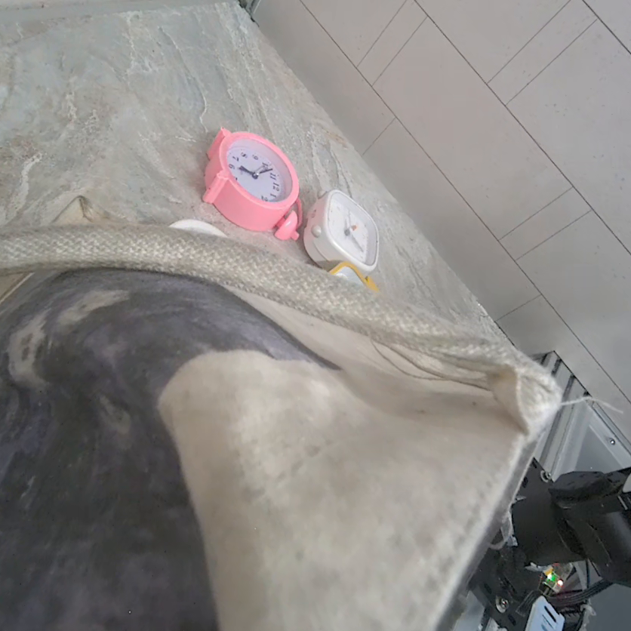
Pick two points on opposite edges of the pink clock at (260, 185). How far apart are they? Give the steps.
Real span ≈ 11.0 cm
Edges: (205, 176), (298, 191)
Span in pixels = √((298 − 205)² + (191 − 176)²) = 94 px
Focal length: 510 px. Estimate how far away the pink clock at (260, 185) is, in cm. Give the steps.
Depth = focal length × real span / span in pixels = 510 × 11.0 / 94 = 59.7 cm
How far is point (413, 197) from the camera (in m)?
0.788
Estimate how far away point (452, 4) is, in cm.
66.2
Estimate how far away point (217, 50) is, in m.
0.697
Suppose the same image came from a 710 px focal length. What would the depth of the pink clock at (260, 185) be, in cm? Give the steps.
Depth = focal length × real span / span in pixels = 710 × 11.0 / 94 = 83.1 cm
